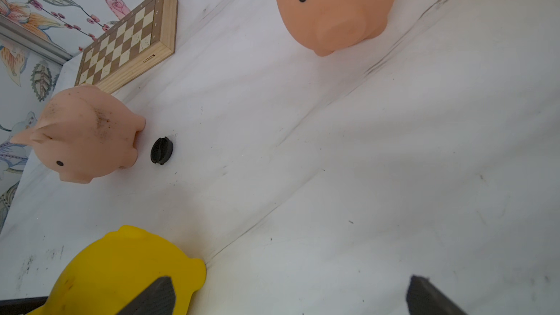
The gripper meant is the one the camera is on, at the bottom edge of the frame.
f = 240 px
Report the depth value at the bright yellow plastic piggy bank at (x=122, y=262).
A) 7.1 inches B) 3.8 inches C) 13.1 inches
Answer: A) 7.1 inches
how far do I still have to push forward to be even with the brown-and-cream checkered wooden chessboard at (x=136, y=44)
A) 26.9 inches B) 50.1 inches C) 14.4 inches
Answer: C) 14.4 inches
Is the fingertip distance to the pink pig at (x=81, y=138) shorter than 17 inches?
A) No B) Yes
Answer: B) Yes
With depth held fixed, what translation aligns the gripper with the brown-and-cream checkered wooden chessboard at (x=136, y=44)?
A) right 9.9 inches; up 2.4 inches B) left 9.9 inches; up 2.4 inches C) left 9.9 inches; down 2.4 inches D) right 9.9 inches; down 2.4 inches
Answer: B) left 9.9 inches; up 2.4 inches
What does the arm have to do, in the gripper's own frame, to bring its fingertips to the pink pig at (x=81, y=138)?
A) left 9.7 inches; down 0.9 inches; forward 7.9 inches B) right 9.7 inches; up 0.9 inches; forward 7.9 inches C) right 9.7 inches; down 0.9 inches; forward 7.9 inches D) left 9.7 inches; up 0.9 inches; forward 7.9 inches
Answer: A) left 9.7 inches; down 0.9 inches; forward 7.9 inches
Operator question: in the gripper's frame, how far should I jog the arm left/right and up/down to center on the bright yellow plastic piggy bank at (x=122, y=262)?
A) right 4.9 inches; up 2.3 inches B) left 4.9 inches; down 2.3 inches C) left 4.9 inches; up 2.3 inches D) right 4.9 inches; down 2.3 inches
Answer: B) left 4.9 inches; down 2.3 inches
